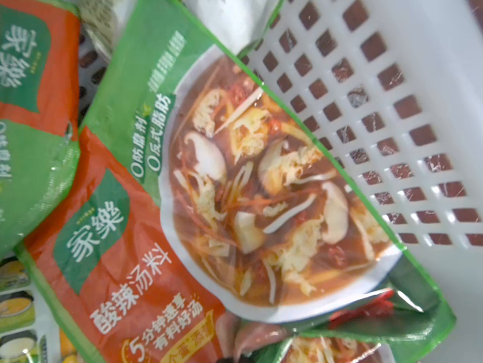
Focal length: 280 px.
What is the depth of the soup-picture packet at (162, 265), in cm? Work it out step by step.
True size ~ 13.2 cm
Edge pixels: (73, 341), (315, 138)
Size in the image = sqrt((315 - 73)**2 + (341 - 138)**2) = 316 px
Distance from the camera = focal length * true size / size in the image = 280 * 13.2 / 316 = 11.7 cm
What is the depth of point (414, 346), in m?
0.107
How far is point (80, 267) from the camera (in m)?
0.132
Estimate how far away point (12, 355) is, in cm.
13.3
